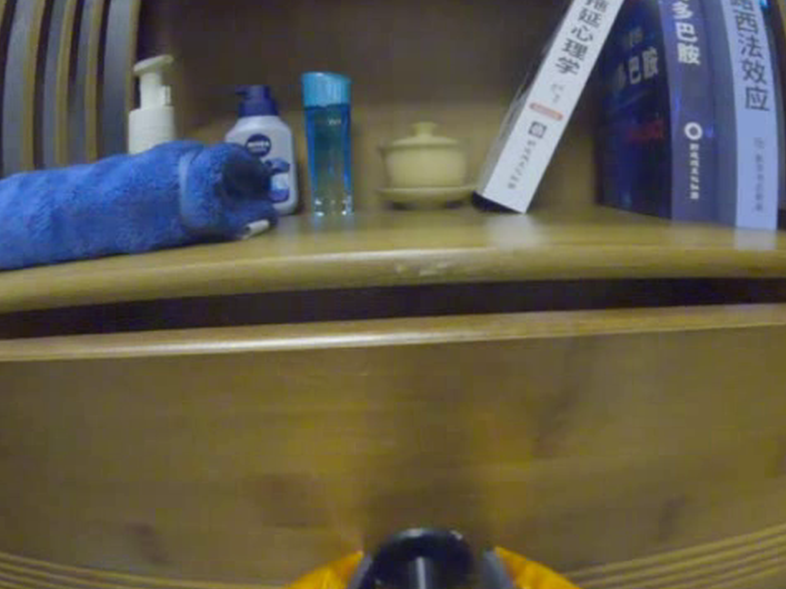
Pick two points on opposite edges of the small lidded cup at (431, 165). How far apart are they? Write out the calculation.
True size ≈ 6.6 cm
Edge pixels: (384, 165), (467, 165)
Size in pixels = 467 - 384 = 83 px
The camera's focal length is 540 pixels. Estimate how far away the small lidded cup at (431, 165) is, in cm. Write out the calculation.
Depth = focal length × true size / size in pixels = 540 × 6.6 / 83 = 42.9 cm
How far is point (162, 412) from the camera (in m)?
0.13
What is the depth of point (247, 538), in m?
0.14
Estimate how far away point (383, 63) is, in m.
0.46
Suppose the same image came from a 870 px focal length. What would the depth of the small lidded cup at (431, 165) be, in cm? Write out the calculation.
Depth = focal length × true size / size in pixels = 870 × 6.6 / 83 = 69.2 cm
